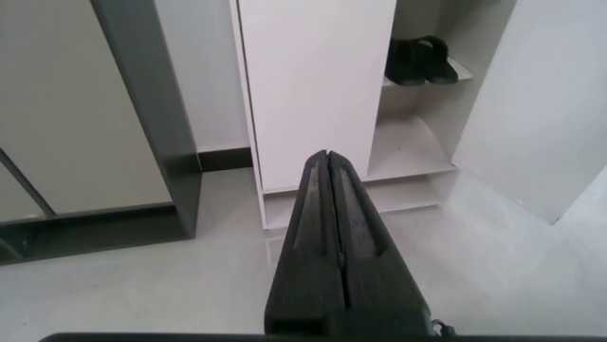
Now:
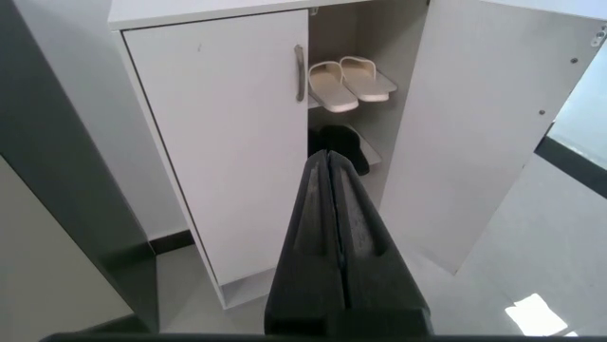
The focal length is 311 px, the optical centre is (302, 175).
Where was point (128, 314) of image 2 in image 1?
[167, 202]
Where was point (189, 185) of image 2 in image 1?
[258, 30]
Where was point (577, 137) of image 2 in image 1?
out of view
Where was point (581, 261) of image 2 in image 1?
out of view
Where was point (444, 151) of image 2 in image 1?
[575, 37]
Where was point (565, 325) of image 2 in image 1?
out of view
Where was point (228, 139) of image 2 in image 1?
out of view
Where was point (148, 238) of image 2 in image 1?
[197, 150]
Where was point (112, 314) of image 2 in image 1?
[152, 197]
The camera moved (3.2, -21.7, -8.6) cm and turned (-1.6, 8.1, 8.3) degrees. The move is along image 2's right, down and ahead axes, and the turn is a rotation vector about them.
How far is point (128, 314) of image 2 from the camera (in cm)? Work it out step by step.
Same point in image 1: (167, 202)
Lens distortion: small
Corrected for the turn = (167, 202) rotated by (1.6, -8.1, -8.3) degrees = (117, 219)
Parallax in y = 219 - 314 = -95 px
Pixels from centre = 219 - 175 = 44 px
Depth = (focal length * move down - pixels from centre * move ahead) / parallax = (311 * (-21.7) - 44 * (-8.6)) / (-95) = (-6748.7 - (-378.4)) / (-95) = -6370.3 / (-95) = 67.1 cm
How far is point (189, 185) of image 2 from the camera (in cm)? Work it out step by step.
Same point in image 1: (258, 30)
Lens distortion: small
Corrected for the turn = (258, 30) rotated by (1.6, -8.1, -8.3) degrees = (189, 25)
Parallax in y = 25 - 185 = -160 px
Pixels from centre = 25 - 175 = -150 px
Depth = (focal length * move down - pixels from centre * move ahead) / parallax = (311 * (-21.7) - (-150) * (-8.6)) / (-160) = (-6748.7 - 1290) / (-160) = -8038.7 / (-160) = 50.2 cm
